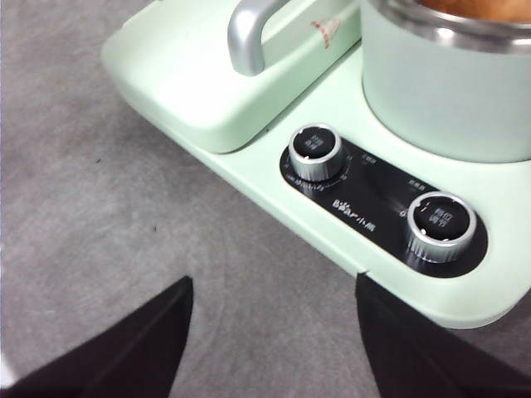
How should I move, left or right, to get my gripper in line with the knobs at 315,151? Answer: From the hand's current position, the knobs at 315,151 is to the right.
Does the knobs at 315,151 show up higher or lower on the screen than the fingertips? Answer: The knobs at 315,151 is higher in the photo.
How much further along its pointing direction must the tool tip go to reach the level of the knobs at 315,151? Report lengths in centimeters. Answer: Along the gripper's pointing direction, the knobs at 315,151 lies ahead of the fingertips by 11.8 centimeters.
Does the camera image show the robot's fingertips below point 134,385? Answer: No.
